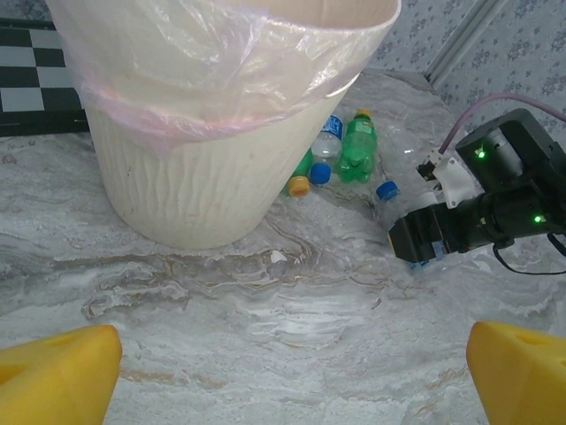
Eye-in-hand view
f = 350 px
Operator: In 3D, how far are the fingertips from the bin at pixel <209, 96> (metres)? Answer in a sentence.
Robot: From the end effector fingertips to the bin at pixel <209, 96> it is 0.164 metres.
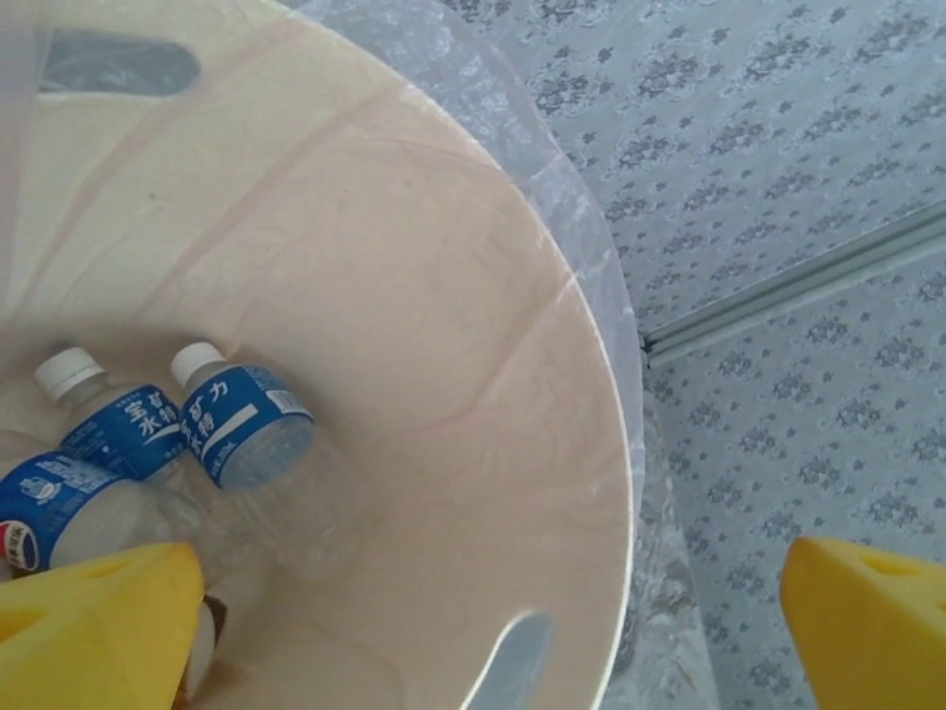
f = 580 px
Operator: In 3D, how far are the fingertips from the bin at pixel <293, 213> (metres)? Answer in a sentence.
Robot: From the end effector fingertips to the bin at pixel <293, 213> it is 0.231 metres.
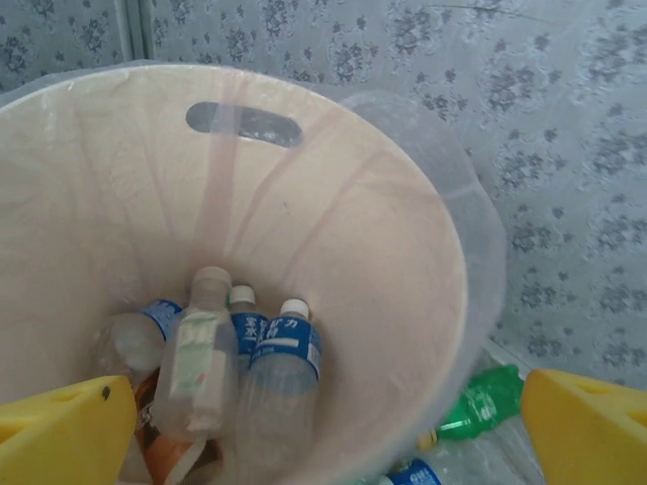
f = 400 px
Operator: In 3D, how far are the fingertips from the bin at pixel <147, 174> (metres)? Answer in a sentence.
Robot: From the end effector fingertips to the bin at pixel <147, 174> it is 0.269 metres.
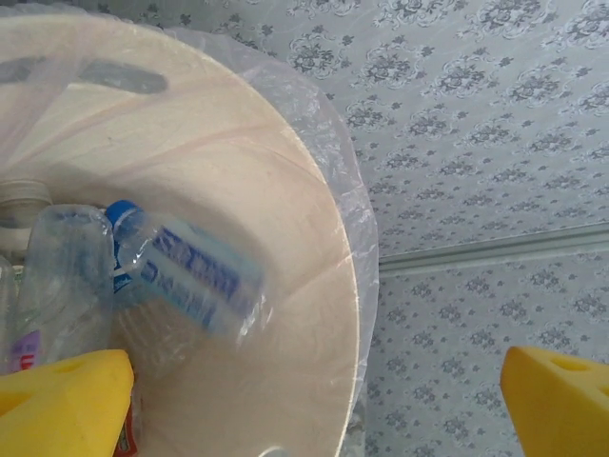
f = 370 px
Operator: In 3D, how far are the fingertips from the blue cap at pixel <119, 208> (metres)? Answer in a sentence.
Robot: From the end effector fingertips to the blue cap at pixel <119, 208> it is 0.256 metres.
